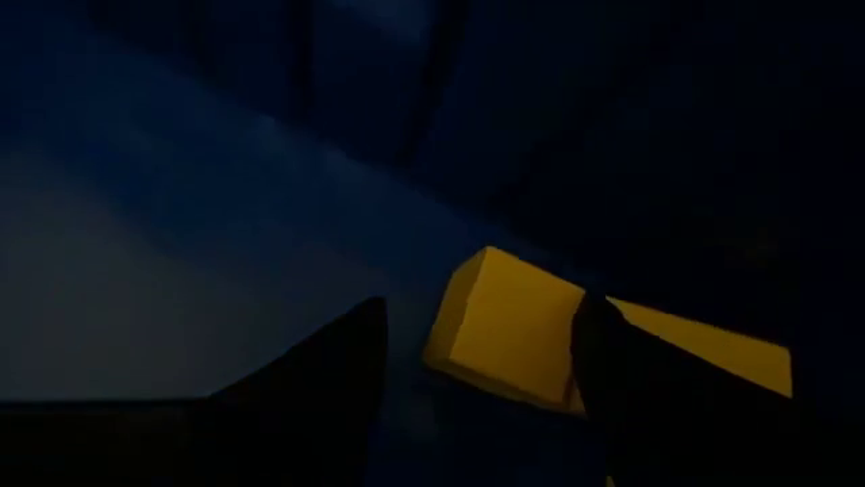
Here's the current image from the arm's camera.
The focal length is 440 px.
distance from fingertips to the yellow brick at pixel (507, 325): 1 cm
